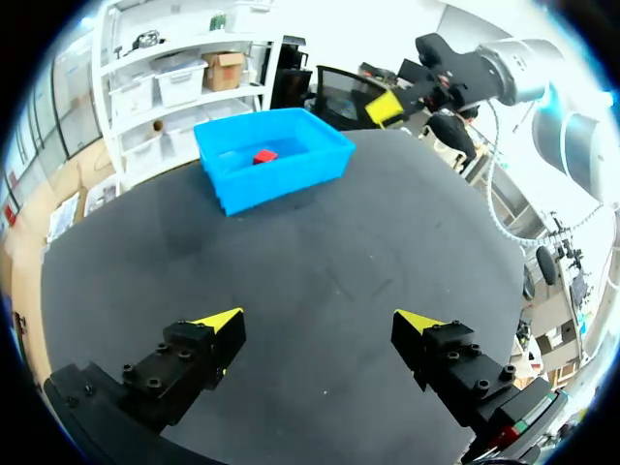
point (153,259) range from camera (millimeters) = 194
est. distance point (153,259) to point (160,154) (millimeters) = 1259
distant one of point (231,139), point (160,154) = point (160,154)
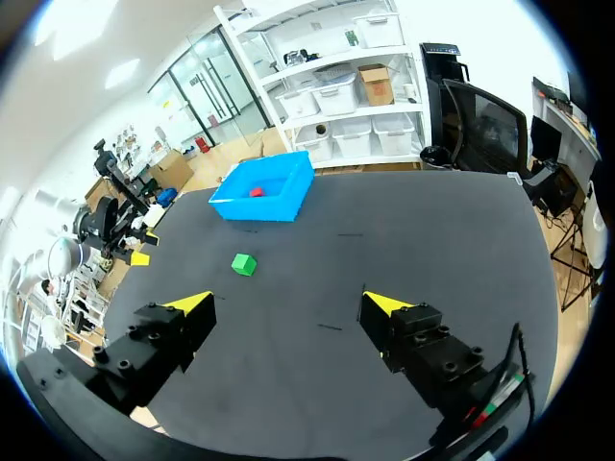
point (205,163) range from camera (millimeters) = 3355
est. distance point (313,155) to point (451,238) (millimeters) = 1490
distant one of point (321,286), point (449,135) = point (449,135)
